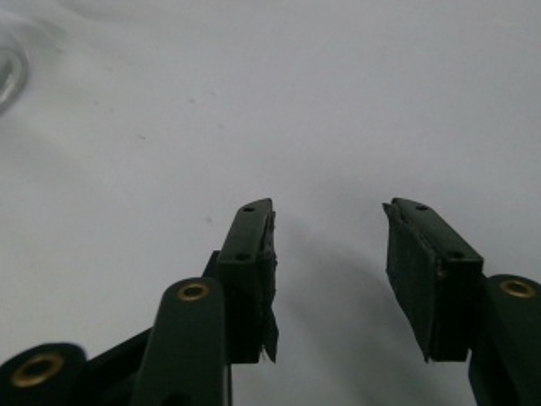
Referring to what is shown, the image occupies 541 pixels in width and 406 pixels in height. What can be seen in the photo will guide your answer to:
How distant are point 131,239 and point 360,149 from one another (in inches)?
3.53

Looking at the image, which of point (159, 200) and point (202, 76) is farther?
point (202, 76)

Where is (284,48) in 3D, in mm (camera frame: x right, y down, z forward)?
(7, -74, 175)

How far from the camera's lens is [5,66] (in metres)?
0.195

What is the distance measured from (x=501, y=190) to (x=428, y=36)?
87 millimetres

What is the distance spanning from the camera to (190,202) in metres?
0.137

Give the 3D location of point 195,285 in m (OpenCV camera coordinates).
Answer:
(-0.014, 0.015, 0.069)

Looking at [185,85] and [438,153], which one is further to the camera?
[185,85]

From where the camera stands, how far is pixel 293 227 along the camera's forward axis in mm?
125

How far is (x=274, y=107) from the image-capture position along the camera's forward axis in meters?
0.156

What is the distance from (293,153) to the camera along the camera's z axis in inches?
5.61

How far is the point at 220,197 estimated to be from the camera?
0.136 meters

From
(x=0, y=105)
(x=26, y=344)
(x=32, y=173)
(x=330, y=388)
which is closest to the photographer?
(x=330, y=388)

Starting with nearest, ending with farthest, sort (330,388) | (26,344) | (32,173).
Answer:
(330,388), (26,344), (32,173)

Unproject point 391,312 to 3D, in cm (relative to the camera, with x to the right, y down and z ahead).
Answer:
(3.6, 3.3, 10.7)

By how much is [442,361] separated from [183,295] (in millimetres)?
51

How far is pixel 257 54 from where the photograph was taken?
0.174 meters

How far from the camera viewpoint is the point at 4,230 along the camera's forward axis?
143 millimetres

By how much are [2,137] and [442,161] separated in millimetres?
184

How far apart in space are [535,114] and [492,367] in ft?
0.393

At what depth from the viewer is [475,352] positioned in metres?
0.064

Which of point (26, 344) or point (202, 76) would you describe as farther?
point (202, 76)

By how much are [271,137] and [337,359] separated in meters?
0.086
